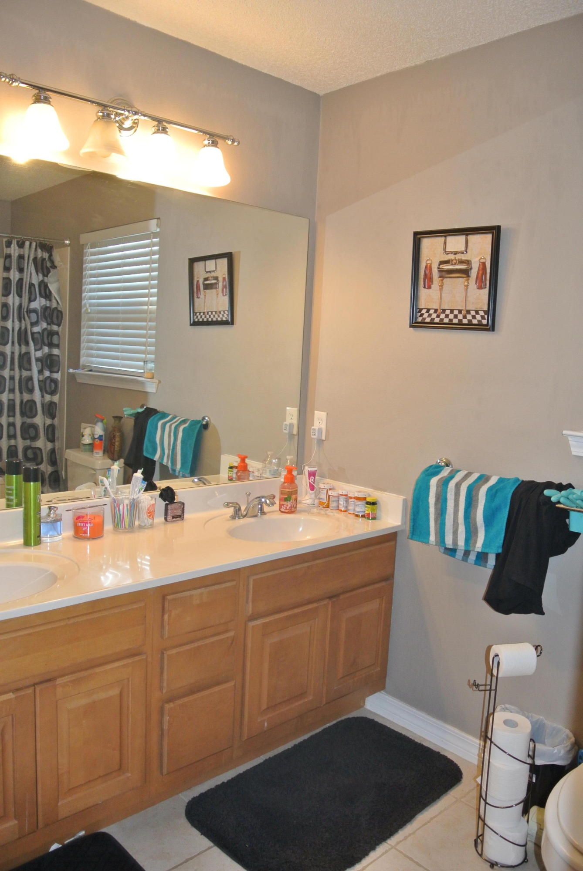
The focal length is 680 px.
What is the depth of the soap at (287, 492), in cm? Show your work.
Edges: (289, 465), (287, 513)
True size ≈ 19.2 cm
Apparent size = √((289 - 287)² + (513 - 465)²) = 48 px
Distance from the camera = focal length · true size / apparent size = 680 · 19.2 / 48 = 272.0 cm
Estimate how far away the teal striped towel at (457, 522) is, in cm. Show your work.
Edges: (411, 497), (506, 522)
True size ≈ 32.9 cm
Apparent size = √((506 - 411)² + (522 - 497)²) = 98 px
Distance from the camera = focal length · true size / apparent size = 680 · 32.9 / 98 = 228.3 cm
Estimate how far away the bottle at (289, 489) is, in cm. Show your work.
Edges: (289, 465), (287, 513)
True size ≈ 19.2 cm
Apparent size = √((289 - 287)² + (513 - 465)²) = 48 px
Distance from the camera = focal length · true size / apparent size = 680 · 19.2 / 48 = 272.0 cm
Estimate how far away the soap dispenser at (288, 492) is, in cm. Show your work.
Edges: (289, 465), (287, 513)
True size ≈ 19.1 cm
Apparent size = √((289 - 287)² + (513 - 465)²) = 48 px
Distance from the camera = focal length · true size / apparent size = 680 · 19.1 / 48 = 270.6 cm
